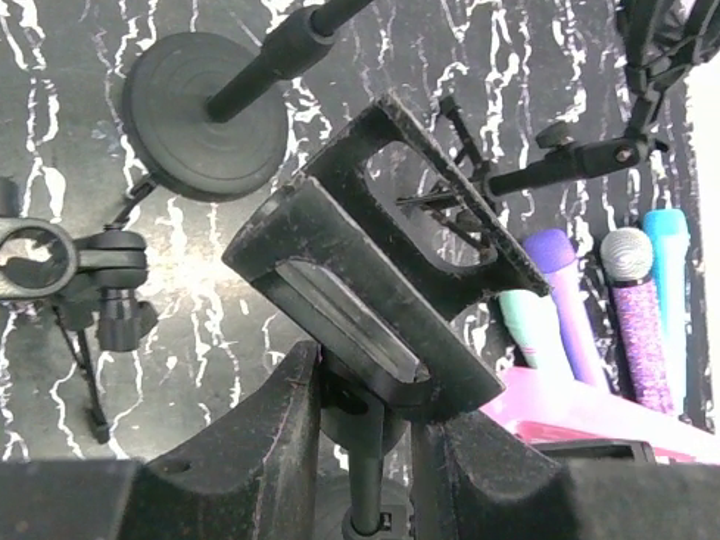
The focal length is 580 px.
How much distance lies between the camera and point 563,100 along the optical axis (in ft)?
1.992

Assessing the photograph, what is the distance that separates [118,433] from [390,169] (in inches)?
10.96

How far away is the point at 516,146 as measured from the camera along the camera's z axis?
0.559 m

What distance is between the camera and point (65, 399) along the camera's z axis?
0.328m

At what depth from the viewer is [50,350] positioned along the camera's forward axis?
327 millimetres

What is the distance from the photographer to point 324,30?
0.262m

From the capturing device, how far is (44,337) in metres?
0.325

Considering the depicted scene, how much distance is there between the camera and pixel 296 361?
0.422 ft

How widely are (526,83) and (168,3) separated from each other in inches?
13.78

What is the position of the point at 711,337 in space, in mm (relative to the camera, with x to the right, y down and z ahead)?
(471, 91, 752)

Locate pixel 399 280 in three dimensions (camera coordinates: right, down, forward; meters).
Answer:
(0.007, 0.002, 0.096)

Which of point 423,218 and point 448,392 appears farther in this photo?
point 423,218

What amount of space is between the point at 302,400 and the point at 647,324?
1.941 ft

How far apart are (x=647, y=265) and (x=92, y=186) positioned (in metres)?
0.522

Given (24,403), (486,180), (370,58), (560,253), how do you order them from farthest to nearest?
(560,253) > (370,58) > (486,180) > (24,403)

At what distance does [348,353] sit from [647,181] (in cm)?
68.8

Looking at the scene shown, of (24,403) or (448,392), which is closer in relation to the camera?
(448,392)

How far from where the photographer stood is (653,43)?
0.266 metres

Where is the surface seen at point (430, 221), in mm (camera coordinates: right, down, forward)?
(60, -41, 490)

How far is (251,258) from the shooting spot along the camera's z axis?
0.325ft

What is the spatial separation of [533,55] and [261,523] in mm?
608

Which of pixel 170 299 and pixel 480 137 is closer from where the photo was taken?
pixel 170 299

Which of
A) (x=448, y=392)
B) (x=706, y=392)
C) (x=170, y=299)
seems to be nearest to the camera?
(x=448, y=392)
